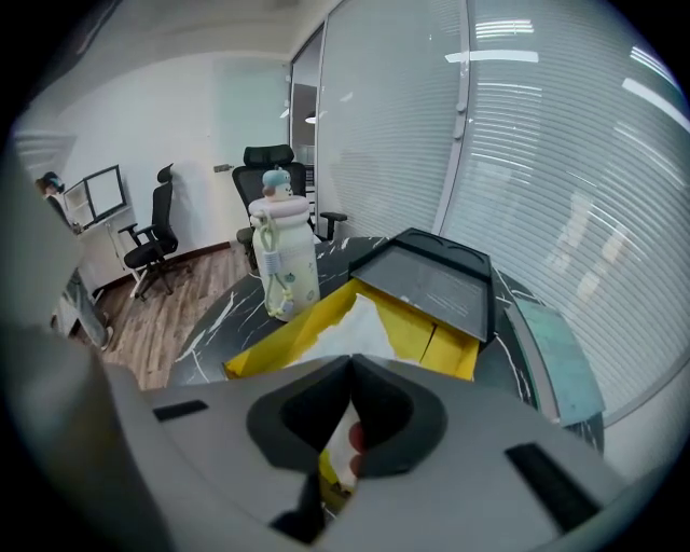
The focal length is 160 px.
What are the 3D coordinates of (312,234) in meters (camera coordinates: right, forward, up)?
(-0.045, 0.193, 0.050)

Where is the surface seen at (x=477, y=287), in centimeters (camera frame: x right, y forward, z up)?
(21.3, 22.8, -2.0)

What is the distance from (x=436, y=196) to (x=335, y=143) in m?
0.781

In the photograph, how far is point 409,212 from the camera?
66.0cm

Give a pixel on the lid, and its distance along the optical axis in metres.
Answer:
(431, 281), 0.235 metres

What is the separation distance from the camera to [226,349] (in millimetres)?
179

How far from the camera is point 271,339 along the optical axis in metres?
0.157

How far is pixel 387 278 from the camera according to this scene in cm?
23.5

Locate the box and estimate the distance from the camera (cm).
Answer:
[281,339], 17.0 cm

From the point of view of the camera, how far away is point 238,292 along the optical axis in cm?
27.2

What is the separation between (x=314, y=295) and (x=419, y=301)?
143mm

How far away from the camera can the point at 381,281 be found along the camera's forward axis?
228mm

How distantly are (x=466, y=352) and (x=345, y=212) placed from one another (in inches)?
40.21

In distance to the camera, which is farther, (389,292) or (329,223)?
(329,223)

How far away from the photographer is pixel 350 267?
233 millimetres

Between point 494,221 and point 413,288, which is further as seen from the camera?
point 494,221

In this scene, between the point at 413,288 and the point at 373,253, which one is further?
the point at 373,253

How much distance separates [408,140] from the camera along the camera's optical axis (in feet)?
1.738

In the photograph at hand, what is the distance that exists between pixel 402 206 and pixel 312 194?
1.705 m

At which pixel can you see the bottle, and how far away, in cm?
[284,259], 16.8 cm
